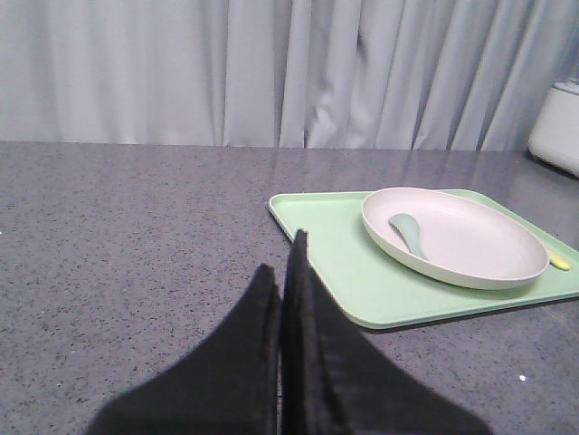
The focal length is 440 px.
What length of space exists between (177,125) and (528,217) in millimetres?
596

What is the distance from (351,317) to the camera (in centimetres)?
40.8

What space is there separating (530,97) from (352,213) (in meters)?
0.648

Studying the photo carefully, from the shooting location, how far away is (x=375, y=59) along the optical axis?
843 mm

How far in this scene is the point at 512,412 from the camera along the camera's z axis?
0.343 meters

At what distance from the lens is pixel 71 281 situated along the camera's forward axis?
0.408 metres

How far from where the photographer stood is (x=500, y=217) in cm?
61.7

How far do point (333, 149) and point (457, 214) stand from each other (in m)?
0.311

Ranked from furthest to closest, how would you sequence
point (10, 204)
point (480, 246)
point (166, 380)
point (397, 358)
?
point (480, 246) → point (10, 204) → point (397, 358) → point (166, 380)

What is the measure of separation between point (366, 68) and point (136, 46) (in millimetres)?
418

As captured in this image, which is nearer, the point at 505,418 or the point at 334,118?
the point at 505,418

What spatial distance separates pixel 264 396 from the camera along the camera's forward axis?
0.066 meters

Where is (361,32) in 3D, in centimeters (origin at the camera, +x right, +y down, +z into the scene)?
(13.2, -30.7, 83.0)

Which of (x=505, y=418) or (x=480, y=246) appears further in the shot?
(x=480, y=246)

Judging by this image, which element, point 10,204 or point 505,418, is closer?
point 505,418

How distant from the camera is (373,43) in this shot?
0.830 m

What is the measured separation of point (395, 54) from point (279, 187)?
385 mm

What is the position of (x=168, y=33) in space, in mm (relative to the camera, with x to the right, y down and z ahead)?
(-189, -253, 693)

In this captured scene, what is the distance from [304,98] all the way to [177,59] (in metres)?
0.236

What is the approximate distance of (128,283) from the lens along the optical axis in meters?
0.417

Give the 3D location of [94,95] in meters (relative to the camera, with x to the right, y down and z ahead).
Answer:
(-0.307, -0.159, 0.701)

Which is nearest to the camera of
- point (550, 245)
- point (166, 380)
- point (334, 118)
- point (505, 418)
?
point (166, 380)

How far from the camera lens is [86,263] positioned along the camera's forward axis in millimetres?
436
